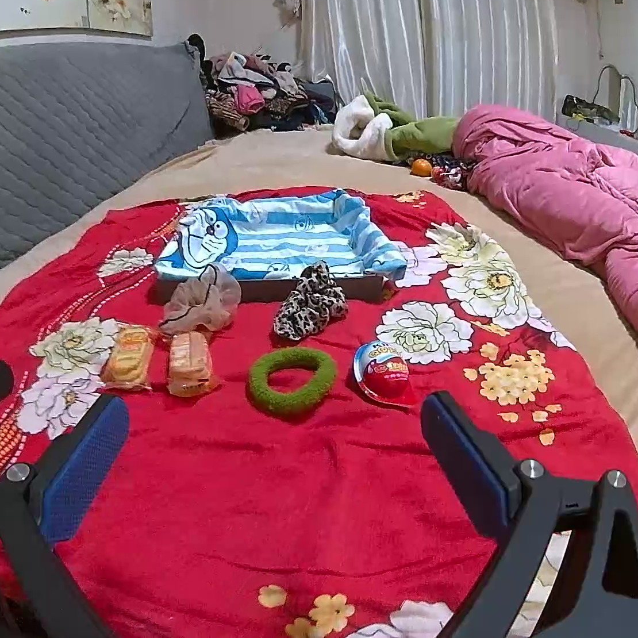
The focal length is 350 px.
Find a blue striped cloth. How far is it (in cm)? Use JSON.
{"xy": [262, 239], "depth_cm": 61.4}
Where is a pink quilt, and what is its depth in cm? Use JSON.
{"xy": [560, 185], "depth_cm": 54.0}
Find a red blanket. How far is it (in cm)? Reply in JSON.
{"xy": [221, 502], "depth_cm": 22.2}
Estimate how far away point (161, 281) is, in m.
0.46
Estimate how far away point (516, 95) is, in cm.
207.1
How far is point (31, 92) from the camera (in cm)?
69.1
